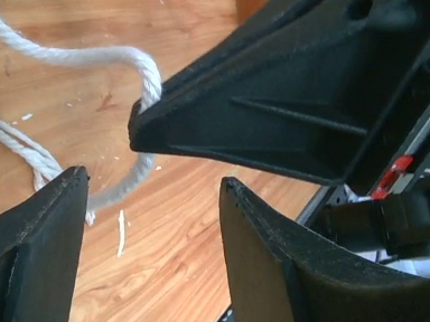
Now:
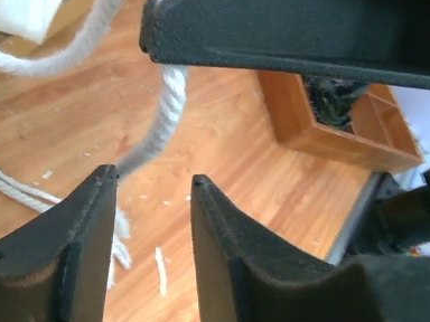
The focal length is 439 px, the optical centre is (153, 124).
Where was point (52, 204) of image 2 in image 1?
[27, 147]
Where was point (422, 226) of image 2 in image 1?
[363, 236]
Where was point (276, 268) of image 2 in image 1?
on the gripper
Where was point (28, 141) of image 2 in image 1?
[13, 79]
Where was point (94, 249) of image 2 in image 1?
on the gripper
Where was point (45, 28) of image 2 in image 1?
out of view
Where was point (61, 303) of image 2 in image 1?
on the gripper
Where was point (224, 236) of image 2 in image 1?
on the gripper
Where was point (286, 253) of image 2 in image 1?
on the gripper
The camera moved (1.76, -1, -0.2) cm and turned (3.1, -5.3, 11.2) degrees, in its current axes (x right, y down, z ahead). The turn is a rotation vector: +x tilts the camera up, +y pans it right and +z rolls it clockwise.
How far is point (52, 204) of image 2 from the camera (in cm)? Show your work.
Match in image 1: (27, 147)
Lens distortion: small
With the camera's turn undone = (27, 147) rotated by (-3.1, 5.3, -11.2) degrees = (78, 190)
Shift in x = 78 - 52 = 26 px
Pixels from centre = 78 - 153 = -75 px
Depth = (focal length * move right - pixels from centre * move ahead) / shift = (439 * 1.76 - (-75) * (-0.2)) / 26 = (772.64 - 15) / 26 = 757.64 / 26 = 29.1 cm
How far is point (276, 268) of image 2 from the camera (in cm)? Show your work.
Match in image 1: it moves with the camera, so can't triangulate
Depth ~ 6.9 cm
